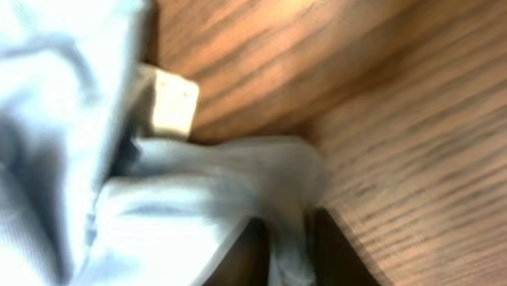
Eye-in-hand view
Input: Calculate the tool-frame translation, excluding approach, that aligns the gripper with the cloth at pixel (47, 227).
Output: The gripper should go 10.2 centimetres left and 4.6 centimetres down.
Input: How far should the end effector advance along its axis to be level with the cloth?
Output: Approximately 4.4 centimetres.
